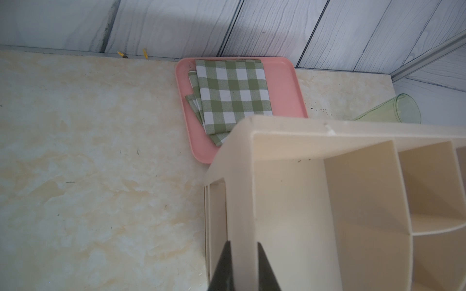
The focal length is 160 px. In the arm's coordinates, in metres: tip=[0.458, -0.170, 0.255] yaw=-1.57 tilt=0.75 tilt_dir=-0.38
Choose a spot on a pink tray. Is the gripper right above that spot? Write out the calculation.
Pink tray: at (287, 102)
Going straight down, the gripper lands at: (197, 207)
Gap right in the image ≈ 0.212 m
Gap up in the image ≈ 0.237 m
Image right, in the arm's axes = (cos(yaw), sin(yaw)) = (cos(-1.57), sin(-1.57)) = (0.001, -1.000)
Image up, in the arm's axes = (-sin(yaw), cos(yaw)) = (1.000, 0.001)
Move = gap right × image right + gap up × image up = 0.212 × (0.001, -1.000) + 0.237 × (1.000, 0.001) = (0.237, -0.212) m
Target = tip + move = (0.458, -0.170) + (0.237, -0.212) = (0.695, -0.382) m
Length of the move = √(0.237² + (-0.212)²) = 0.318 m
Lined up (within 0.02 m)? 0.318 ≥ 0.02, so no
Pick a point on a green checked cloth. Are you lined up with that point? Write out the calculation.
Green checked cloth: at (233, 91)
Going straight down, the gripper lands at: (197, 207)
Gap right in the image ≈ 0.064 m
Gap up in the image ≈ 0.229 m
Image right, in the arm's axes = (cos(yaw), sin(yaw)) = (cos(-1.57), sin(-1.57)) = (0.001, -1.000)
Image up, in the arm's axes = (-sin(yaw), cos(yaw)) = (1.000, 0.001)
Move = gap right × image right + gap up × image up = 0.064 × (0.001, -1.000) + 0.229 × (1.000, 0.001) = (0.229, -0.064) m
Target = tip + move = (0.458, -0.170) + (0.229, -0.064) = (0.687, -0.234) m
Length of the move = √(0.229² + (-0.064)²) = 0.238 m
Lined up (within 0.02 m)? 0.238 ≥ 0.02, so no
